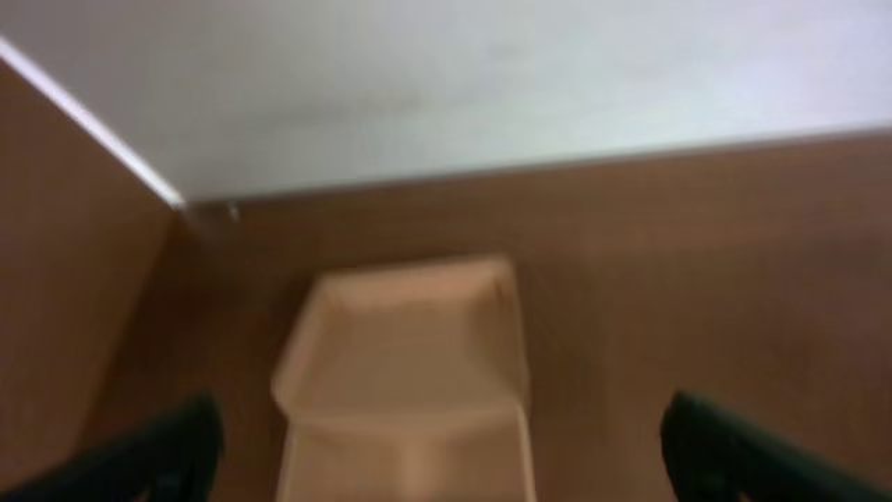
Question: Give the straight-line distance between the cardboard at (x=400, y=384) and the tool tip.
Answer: 15.8 inches.

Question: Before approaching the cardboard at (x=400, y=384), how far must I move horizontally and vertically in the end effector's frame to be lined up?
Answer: Left by 2.0 inches and down by 10.4 inches.

